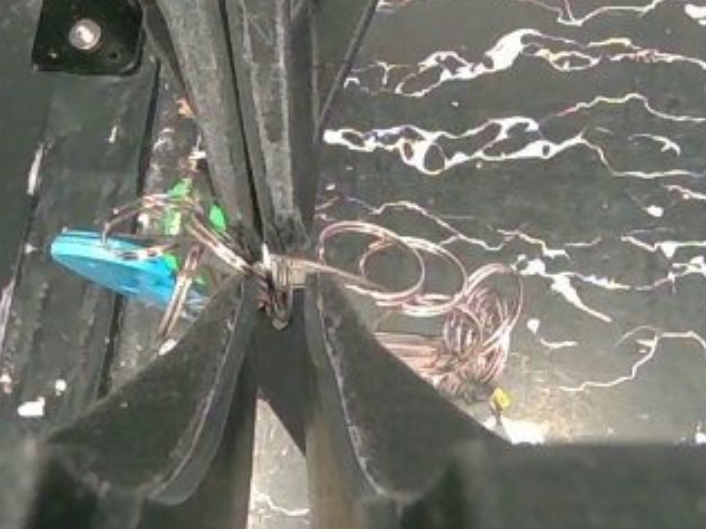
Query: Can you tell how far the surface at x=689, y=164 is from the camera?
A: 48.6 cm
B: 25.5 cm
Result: A: 48.6 cm
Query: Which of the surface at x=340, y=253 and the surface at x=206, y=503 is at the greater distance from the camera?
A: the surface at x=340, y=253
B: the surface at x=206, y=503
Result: A: the surface at x=340, y=253
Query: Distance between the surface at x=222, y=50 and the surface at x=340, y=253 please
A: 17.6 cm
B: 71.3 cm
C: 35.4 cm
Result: C: 35.4 cm
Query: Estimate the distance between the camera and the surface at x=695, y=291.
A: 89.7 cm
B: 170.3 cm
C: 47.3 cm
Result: C: 47.3 cm
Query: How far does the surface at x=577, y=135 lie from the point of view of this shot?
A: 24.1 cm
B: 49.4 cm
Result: B: 49.4 cm
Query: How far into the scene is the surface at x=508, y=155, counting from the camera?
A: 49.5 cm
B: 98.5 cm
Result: A: 49.5 cm
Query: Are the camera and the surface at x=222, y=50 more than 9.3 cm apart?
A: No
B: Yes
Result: B: Yes
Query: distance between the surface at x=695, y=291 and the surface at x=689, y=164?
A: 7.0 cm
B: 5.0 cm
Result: A: 7.0 cm
